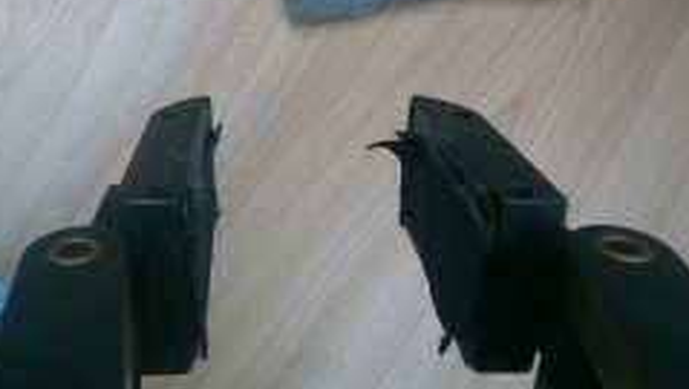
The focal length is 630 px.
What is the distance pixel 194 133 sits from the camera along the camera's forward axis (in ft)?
0.31

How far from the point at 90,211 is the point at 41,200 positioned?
0.01 meters

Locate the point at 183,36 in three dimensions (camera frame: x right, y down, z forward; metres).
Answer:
(-0.055, -0.054, 0.206)

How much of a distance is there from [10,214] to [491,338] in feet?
0.49

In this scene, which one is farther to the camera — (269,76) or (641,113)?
(641,113)

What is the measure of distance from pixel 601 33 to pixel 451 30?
60 millimetres

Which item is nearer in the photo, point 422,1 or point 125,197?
point 125,197

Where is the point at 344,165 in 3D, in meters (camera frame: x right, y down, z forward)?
(-0.001, -0.010, 0.209)

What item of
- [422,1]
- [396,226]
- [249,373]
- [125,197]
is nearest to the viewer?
[125,197]

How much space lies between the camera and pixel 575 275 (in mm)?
77

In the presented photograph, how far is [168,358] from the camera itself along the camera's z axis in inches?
3.29

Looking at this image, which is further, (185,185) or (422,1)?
(422,1)

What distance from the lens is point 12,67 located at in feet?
0.62

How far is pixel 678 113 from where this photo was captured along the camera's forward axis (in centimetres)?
24.7

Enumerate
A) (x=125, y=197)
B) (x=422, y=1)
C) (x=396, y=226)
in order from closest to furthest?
(x=125, y=197), (x=396, y=226), (x=422, y=1)

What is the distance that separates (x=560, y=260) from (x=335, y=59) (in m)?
0.15

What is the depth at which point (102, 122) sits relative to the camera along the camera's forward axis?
0.19 m

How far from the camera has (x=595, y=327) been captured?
7.1cm

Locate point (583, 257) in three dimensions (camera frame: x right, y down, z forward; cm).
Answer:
(2.8, 0.7, 7.8)

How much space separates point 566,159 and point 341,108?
0.08 meters

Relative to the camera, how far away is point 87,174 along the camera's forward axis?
0.613ft

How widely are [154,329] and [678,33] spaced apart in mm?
247

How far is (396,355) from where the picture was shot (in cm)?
19.9
